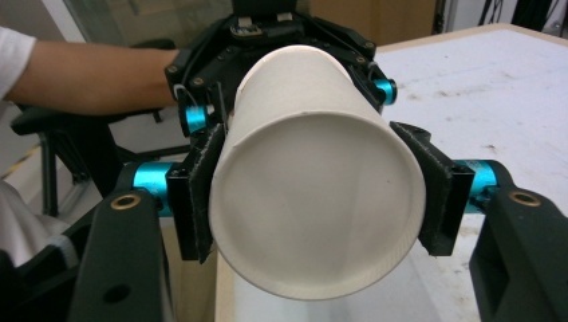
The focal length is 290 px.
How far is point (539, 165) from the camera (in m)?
0.26
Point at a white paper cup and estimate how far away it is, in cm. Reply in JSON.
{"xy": [318, 192], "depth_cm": 7.1}
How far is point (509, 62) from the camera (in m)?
0.42
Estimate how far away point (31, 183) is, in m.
1.24
